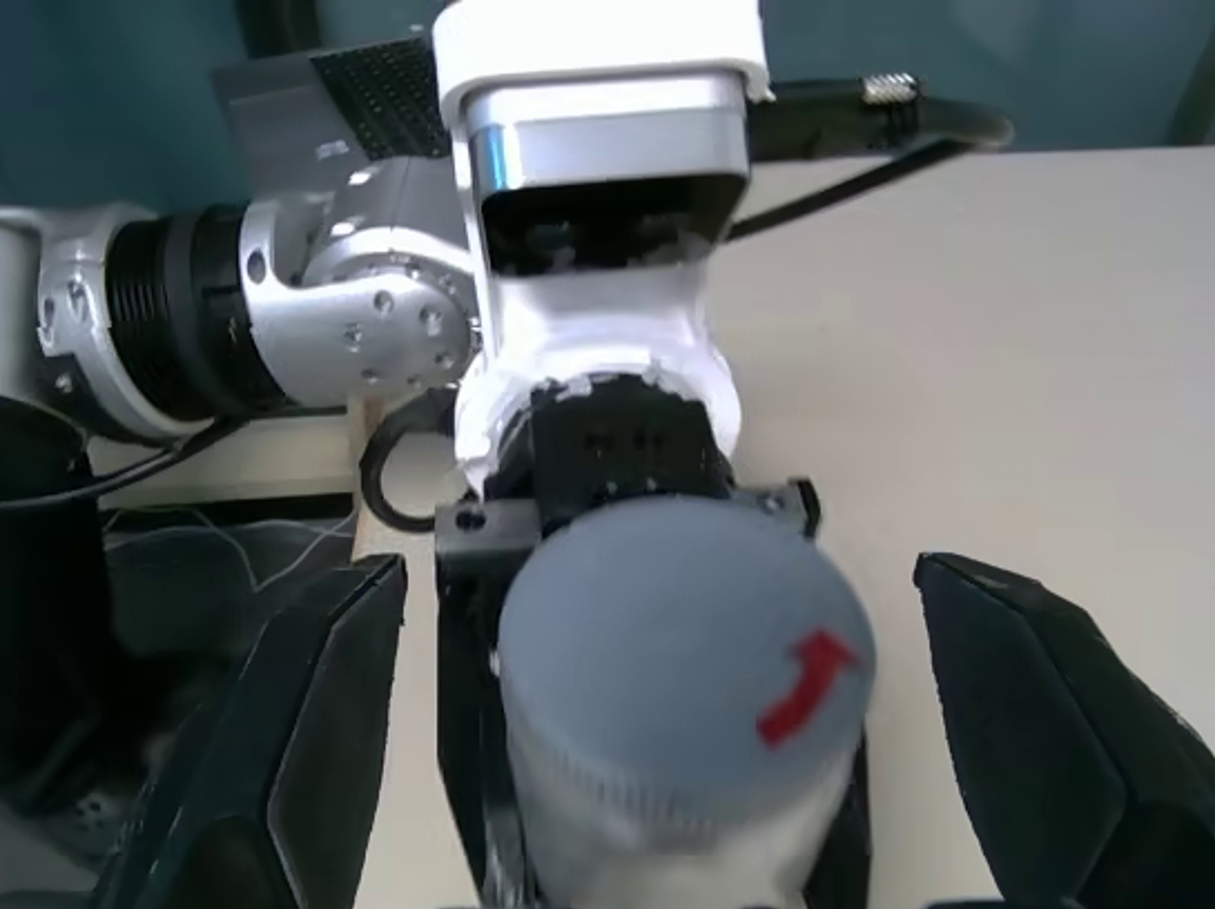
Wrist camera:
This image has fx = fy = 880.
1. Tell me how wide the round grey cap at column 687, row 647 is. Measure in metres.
Around 0.047 metres.
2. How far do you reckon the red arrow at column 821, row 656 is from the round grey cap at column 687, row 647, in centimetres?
Around 1.7 centimetres.
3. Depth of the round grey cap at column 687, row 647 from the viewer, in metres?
Around 0.111 metres.
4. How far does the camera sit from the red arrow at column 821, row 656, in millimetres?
Around 111 millimetres.
